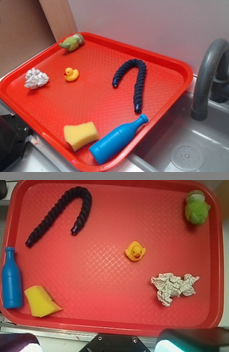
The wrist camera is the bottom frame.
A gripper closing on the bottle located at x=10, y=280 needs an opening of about 32 millimetres.
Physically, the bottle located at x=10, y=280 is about 111 millimetres in length.
